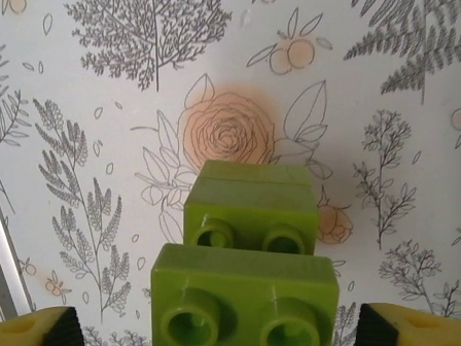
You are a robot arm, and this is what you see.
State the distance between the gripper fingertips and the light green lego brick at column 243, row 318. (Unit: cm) 1.9 centimetres
